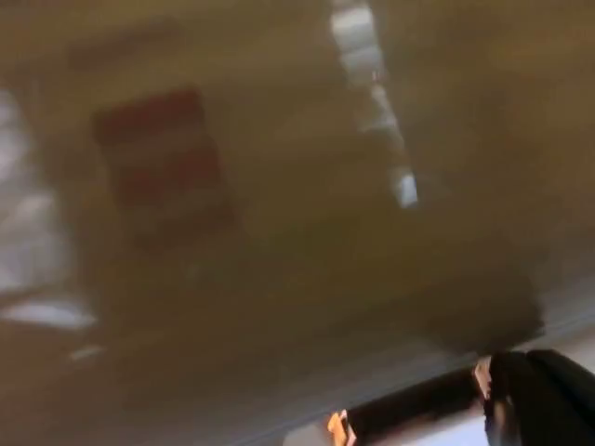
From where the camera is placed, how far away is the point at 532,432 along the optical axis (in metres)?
0.086

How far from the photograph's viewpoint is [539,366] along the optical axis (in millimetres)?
108

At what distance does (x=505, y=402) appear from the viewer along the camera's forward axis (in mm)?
107

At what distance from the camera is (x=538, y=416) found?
89 millimetres

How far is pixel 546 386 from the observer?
3.91 inches

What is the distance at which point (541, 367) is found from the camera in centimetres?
10.8

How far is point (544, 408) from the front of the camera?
9.2cm

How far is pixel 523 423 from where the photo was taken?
9.1cm
